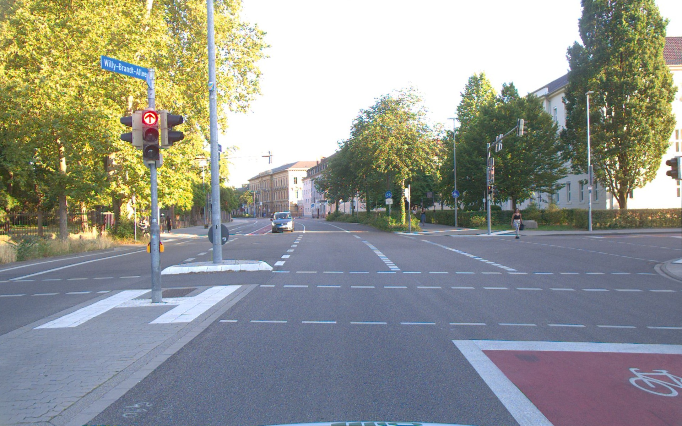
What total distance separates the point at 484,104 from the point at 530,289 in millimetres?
38026

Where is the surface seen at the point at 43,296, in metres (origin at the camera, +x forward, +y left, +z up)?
(11.65, 6.16, -1.69)

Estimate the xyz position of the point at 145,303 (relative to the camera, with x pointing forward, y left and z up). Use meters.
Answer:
(9.98, 3.50, -1.56)

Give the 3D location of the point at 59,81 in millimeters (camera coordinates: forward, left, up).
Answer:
(24406, 12199, 5181)

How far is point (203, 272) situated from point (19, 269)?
7.57 m

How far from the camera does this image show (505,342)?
6854 millimetres

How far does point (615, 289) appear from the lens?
38.9ft

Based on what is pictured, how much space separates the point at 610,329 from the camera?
25.4 feet

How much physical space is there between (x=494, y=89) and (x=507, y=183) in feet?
45.4

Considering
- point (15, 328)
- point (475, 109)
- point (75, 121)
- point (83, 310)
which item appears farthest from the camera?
point (475, 109)

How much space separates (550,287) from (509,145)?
33.9m

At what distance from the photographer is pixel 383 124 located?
42.1 m

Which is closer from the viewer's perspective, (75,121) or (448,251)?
(448,251)

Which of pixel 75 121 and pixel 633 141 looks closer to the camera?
pixel 75 121

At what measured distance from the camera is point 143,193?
3676 cm

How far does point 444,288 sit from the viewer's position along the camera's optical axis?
1177 centimetres

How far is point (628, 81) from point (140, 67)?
122ft

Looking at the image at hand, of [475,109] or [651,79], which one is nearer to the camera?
[651,79]

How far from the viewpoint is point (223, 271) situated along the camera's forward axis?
1531cm

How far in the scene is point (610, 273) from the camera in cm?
1469

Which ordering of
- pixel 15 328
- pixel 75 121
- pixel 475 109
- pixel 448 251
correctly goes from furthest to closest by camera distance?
1. pixel 475 109
2. pixel 75 121
3. pixel 448 251
4. pixel 15 328

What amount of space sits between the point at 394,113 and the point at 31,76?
25.4m

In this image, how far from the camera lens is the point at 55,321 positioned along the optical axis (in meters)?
8.60
